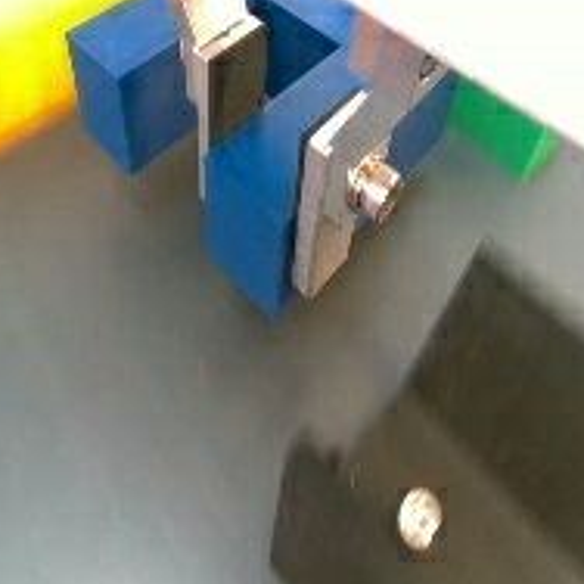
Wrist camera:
How far are point 495,187 and point 312,408 from each other in inches? Roughly is fine. Digits only. 5
Between point 312,408 and point 433,507, which is further from where the shot was taken? point 312,408
From the camera, how far is point 166,492 in inches? Roughly is fine. Digits only. 5
Say which is more distant from the camera: point 246,520 or point 448,200. point 448,200
If I'm looking through this camera, how far away is point 32,461 in inches? Roughly is fine. Digits only. 5
What is the Euclidean distance between point 433,507 and point 32,461 in inches? Roughly is fine. Digits only. 4
From point 448,200, how far is point 246,520 in inches? Roughly is fine. Digits only. 5
